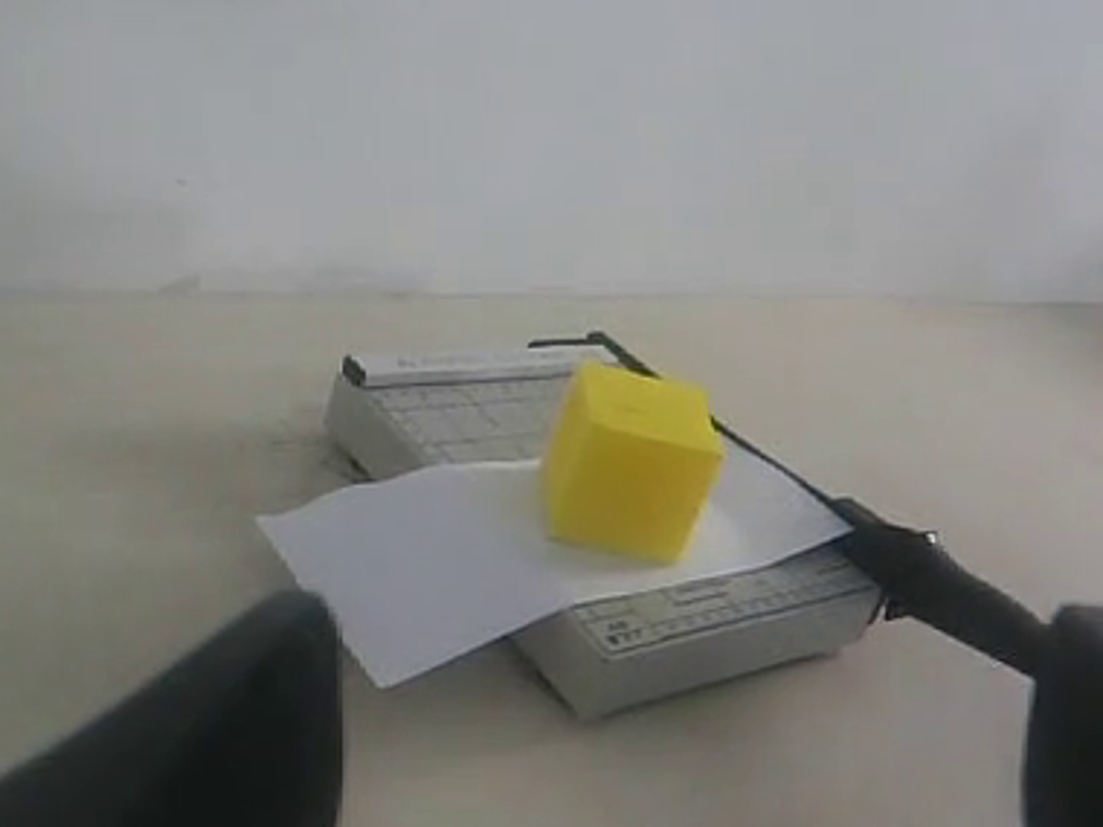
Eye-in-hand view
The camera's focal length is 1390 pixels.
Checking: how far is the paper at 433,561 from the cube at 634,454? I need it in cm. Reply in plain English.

Roughly 9 centimetres.

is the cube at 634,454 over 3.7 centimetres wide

Yes.

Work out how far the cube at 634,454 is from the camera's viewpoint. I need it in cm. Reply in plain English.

Approximately 59 centimetres.

